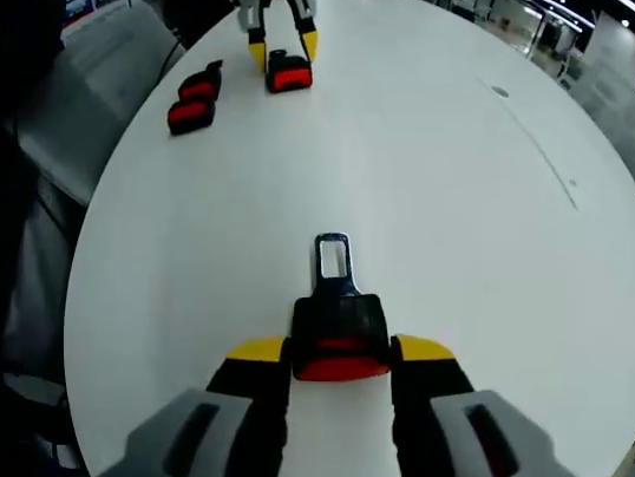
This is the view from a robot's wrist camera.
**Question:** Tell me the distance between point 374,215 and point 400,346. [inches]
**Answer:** ~4.2in.

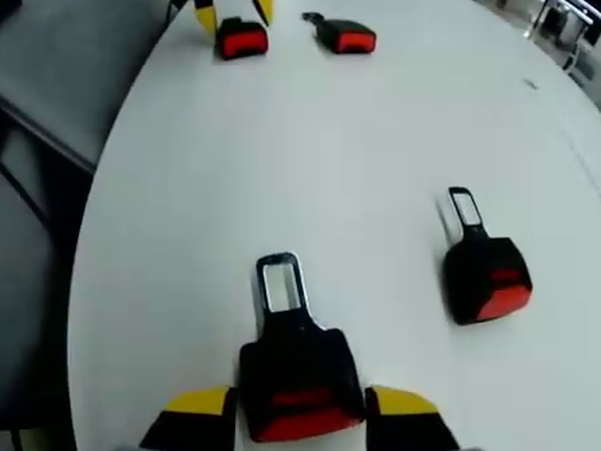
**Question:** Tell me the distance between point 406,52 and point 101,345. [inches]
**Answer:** ~16.4in.

